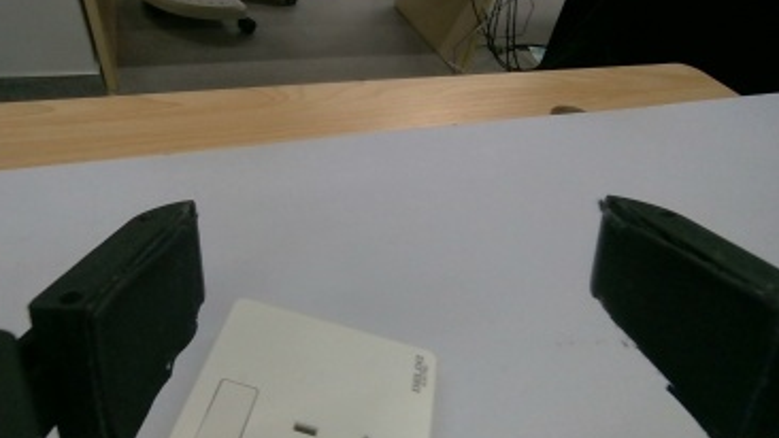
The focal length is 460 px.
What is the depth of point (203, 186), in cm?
26.3
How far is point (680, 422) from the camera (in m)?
0.203
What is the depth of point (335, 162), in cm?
29.5
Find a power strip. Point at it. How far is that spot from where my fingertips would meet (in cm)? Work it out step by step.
Where the fingertips would meet: at (389, 224), depth ≈ 11.4 cm
Power strip: at (309, 390), depth ≈ 16.5 cm
Forward = object depth − fingertip depth = 16.5 − 11.4 = 5.1 cm
Right of the fingertips ≈ -2.4 cm
Down from the fingertips ≈ 6.3 cm
Total distance = √(forward² + right² + down²) = √(5.1² + (-2.4)² + 6.3²) = 8.5 cm
